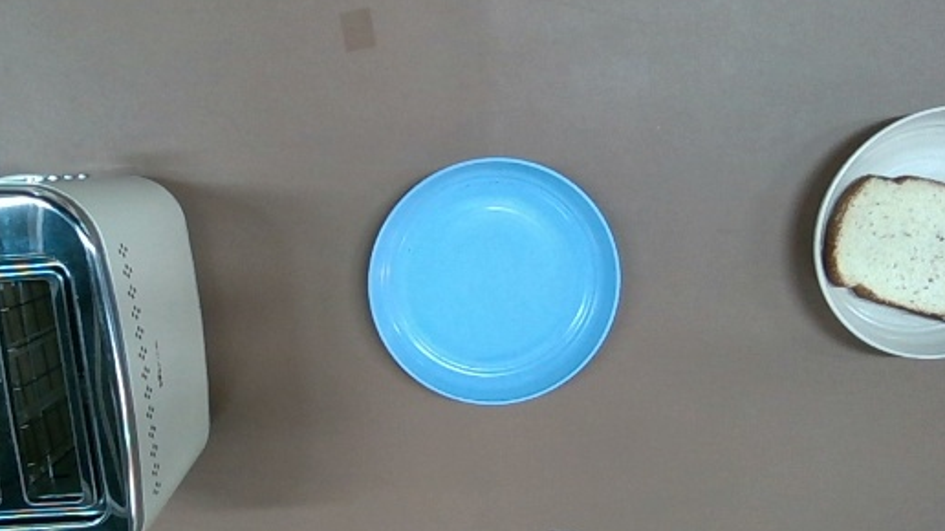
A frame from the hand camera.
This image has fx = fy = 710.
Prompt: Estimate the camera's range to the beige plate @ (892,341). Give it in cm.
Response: 57.1

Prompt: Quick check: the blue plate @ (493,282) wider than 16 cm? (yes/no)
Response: Yes.

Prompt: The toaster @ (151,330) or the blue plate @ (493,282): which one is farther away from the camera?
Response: blue plate

